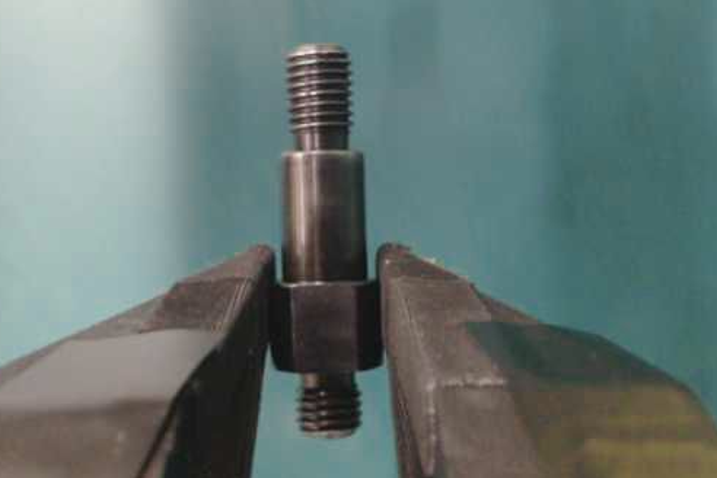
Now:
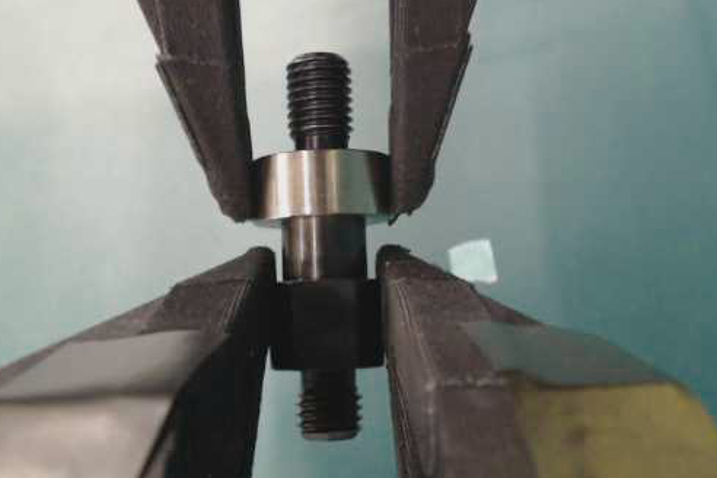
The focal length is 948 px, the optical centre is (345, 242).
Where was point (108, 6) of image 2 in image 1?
out of view
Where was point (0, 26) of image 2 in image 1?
out of view
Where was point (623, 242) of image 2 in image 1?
out of view
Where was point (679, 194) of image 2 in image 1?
out of view
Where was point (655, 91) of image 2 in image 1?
out of view
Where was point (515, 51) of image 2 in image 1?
out of view
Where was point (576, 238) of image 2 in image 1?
out of view
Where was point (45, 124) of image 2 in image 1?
out of view
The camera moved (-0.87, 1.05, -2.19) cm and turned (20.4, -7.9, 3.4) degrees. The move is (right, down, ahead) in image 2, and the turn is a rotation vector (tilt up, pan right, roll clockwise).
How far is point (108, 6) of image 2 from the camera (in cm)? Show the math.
Same point in image 1: out of view, so can't triangulate
Depth by eye ≈ 31.9 cm
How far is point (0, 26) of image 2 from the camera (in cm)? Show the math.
Same point in image 1: out of view, so can't triangulate
Depth by eye ≈ 32.2 cm
